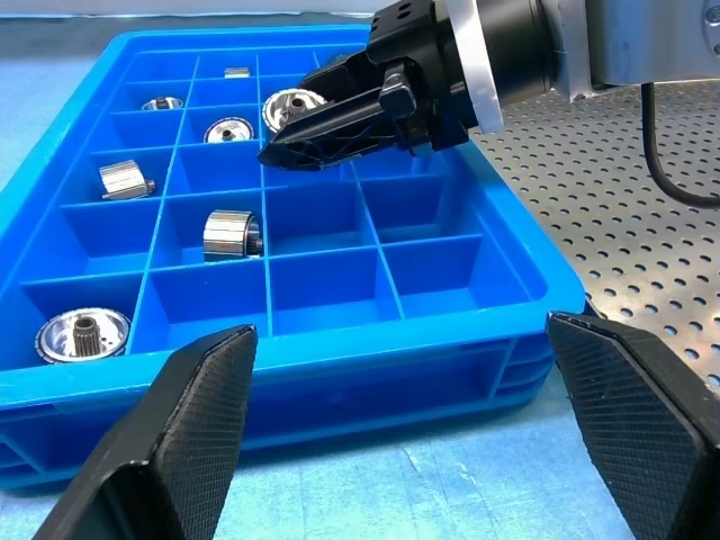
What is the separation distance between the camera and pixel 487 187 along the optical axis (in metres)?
0.207

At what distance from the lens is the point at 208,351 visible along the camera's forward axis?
0.082 m

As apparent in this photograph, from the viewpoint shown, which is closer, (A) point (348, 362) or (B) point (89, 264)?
(A) point (348, 362)

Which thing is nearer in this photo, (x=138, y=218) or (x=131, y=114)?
(x=138, y=218)

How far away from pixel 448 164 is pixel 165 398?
0.208 metres

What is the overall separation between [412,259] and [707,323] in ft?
0.531

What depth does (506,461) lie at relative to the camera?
171 millimetres

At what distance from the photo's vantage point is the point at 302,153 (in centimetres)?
20.6

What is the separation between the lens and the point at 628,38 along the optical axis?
151mm

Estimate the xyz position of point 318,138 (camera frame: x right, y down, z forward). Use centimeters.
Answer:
(-1.8, -6.1, 19.6)

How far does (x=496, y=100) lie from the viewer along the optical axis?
169 mm

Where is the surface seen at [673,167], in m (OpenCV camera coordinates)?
(0.244, -0.084, 0.339)

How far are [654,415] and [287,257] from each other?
6.08 inches

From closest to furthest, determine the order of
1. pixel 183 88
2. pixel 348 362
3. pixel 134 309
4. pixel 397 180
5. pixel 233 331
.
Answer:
pixel 233 331
pixel 348 362
pixel 134 309
pixel 397 180
pixel 183 88

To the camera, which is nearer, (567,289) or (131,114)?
(567,289)

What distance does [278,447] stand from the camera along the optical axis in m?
0.173

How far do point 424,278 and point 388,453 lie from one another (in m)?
0.085

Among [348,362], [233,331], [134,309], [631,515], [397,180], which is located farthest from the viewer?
[397,180]

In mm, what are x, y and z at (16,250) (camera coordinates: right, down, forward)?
(-142, -10, 180)

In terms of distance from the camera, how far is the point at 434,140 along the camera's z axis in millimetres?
197

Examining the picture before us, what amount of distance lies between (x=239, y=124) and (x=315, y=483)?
230 millimetres

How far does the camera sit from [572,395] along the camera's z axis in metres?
0.095

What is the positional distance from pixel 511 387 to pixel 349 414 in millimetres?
64
